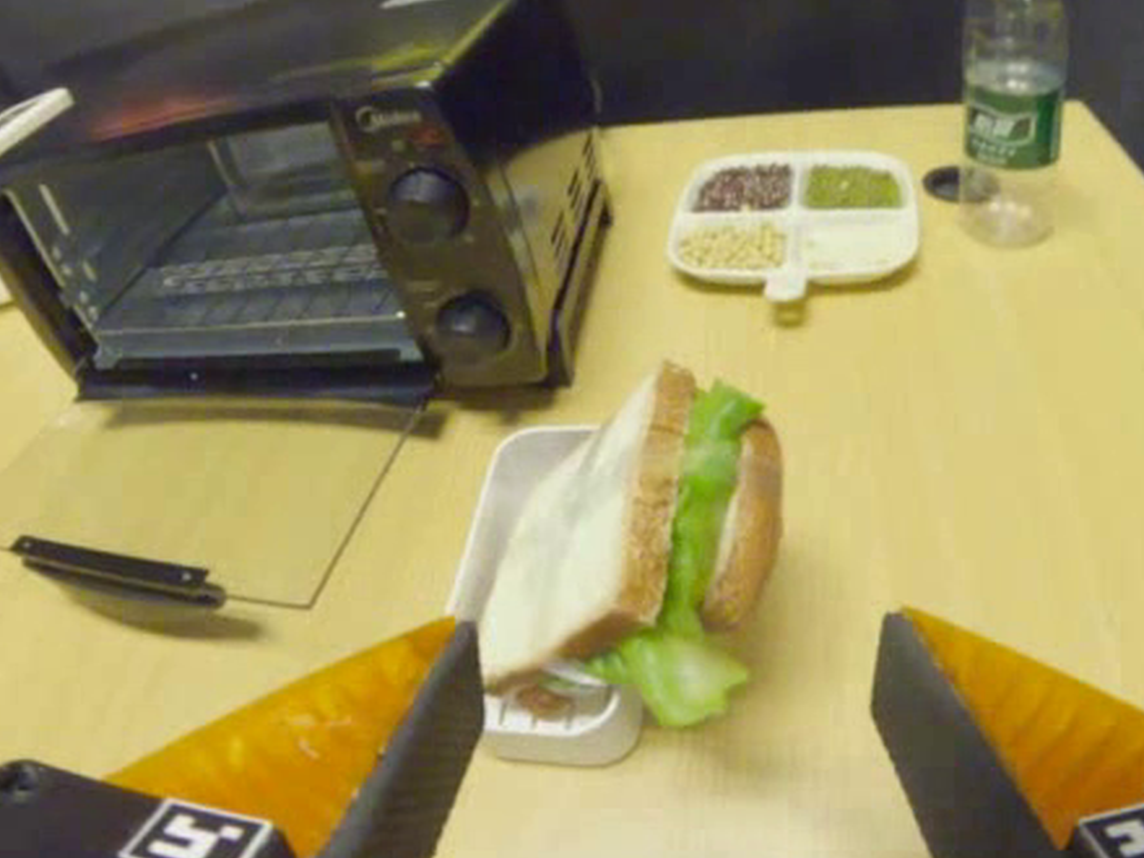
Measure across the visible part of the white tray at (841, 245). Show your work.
True size ≈ 16.3 cm
Edges: (669, 226), (919, 226)
Size in the image = 919 - 669 = 250 px
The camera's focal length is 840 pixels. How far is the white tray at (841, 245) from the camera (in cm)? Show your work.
Distance = focal length × true size / size in the image = 840 × 16.3 / 250 = 54.8 cm
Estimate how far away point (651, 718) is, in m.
0.27
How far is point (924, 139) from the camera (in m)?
0.65
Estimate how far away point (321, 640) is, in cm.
31.7
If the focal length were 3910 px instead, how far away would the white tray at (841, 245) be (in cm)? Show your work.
Distance = focal length × true size / size in the image = 3910 × 16.3 / 250 = 254.9 cm
